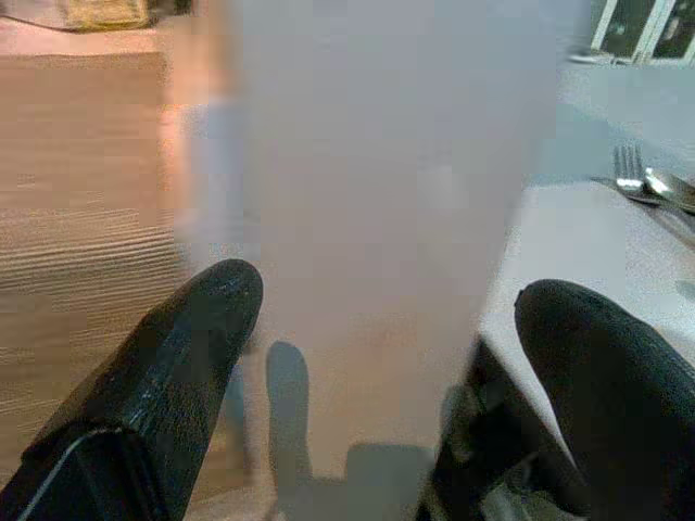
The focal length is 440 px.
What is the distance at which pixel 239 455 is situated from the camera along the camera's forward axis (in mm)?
209

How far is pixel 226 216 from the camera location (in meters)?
0.130

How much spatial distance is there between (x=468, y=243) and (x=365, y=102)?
69 mm

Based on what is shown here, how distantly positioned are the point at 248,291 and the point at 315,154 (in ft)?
0.157

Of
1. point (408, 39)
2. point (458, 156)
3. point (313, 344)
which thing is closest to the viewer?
point (408, 39)

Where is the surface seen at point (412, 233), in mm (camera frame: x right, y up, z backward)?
(20, 9, -153)

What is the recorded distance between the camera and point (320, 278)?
154 mm

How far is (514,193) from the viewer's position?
0.154 m

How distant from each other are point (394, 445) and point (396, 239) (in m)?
0.146

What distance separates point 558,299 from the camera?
0.295ft

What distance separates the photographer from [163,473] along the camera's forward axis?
6.3 centimetres

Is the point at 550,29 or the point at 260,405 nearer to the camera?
the point at 550,29

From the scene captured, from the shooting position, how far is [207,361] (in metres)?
0.076

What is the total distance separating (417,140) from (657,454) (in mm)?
96

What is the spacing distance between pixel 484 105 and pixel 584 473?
0.322 feet

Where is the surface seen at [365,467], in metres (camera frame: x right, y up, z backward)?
(0.007, -0.121, -0.256)

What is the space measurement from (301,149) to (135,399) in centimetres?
8.2

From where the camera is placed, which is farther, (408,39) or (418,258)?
(418,258)

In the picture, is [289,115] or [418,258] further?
[418,258]

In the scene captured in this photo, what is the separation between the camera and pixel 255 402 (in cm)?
18.8

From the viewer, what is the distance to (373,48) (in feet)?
0.366

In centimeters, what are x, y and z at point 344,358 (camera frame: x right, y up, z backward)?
(-0.3, -4.2, -18.7)

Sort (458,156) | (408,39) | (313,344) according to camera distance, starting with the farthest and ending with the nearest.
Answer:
(313,344)
(458,156)
(408,39)
